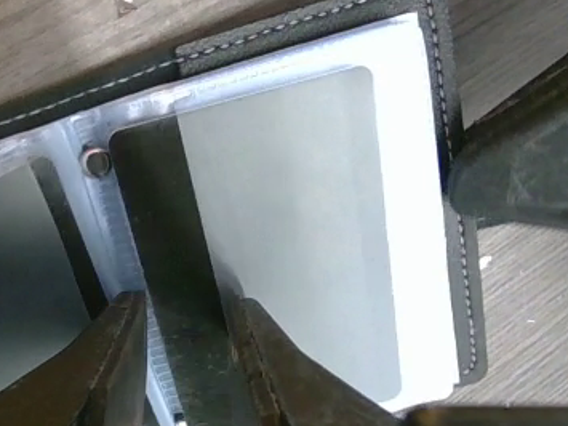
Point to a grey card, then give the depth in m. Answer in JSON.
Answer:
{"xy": [285, 234], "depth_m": 0.150}

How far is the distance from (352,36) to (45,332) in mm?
87

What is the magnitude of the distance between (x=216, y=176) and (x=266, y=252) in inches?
0.83

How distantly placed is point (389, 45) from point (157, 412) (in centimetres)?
9.5

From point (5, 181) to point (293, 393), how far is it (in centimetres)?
6.9

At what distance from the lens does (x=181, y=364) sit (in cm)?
15.5

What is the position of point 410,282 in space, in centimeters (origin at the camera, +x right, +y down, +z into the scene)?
(2.9, 1.6, 16.5)

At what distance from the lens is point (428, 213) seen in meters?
0.16

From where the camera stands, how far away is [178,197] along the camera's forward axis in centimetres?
13.9

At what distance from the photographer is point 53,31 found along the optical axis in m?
0.12

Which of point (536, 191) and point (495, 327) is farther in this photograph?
point (495, 327)

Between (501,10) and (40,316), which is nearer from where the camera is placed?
(40,316)

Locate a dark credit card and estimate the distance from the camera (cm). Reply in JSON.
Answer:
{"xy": [157, 234], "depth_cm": 14.1}

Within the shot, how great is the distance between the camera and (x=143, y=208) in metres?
0.14

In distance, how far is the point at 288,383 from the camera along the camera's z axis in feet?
0.30

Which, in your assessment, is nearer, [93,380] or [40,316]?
[93,380]

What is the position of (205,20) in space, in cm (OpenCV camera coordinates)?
(-1.6, -3.9, 13.8)

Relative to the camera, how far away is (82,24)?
125 millimetres

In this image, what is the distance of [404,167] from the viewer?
0.15 metres
